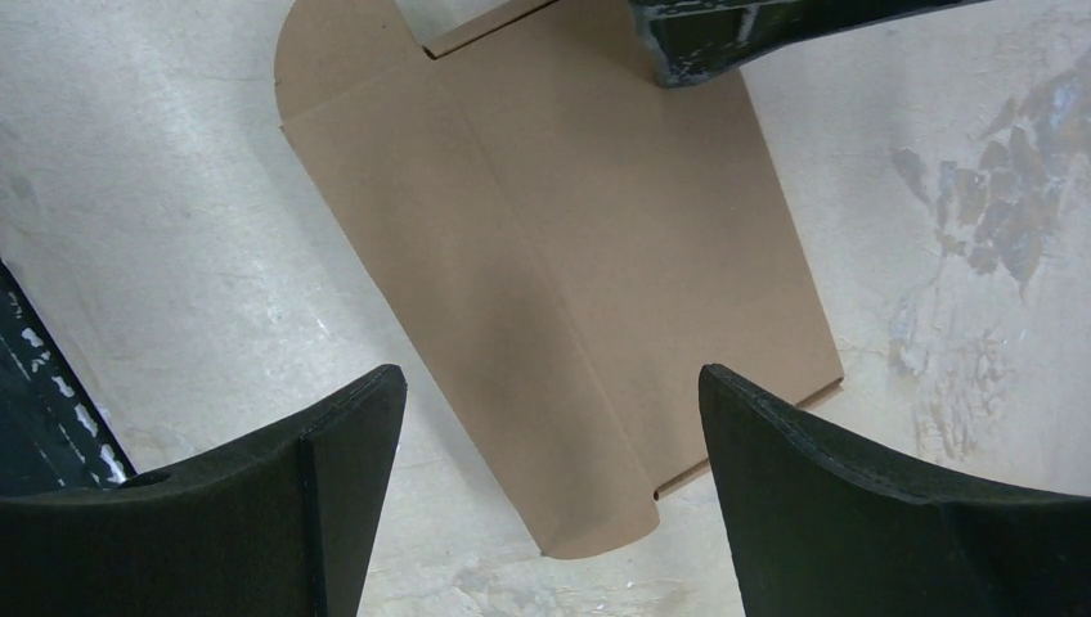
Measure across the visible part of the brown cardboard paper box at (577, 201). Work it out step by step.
Real span ≈ 14.0 cm
Edge pixels: (396, 313), (747, 97)
Apparent span = √((747 - 396)² + (313 - 97)²) = 412 px
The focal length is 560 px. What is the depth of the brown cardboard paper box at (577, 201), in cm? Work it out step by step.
Depth = focal length × real span / apparent span = 560 × 14.0 / 412 = 19.0 cm
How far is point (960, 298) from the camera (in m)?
0.29
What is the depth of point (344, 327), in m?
0.23
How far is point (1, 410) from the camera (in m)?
0.20
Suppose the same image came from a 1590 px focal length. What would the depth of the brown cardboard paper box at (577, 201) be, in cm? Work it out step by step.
Depth = focal length × real span / apparent span = 1590 × 14.0 / 412 = 54.0 cm
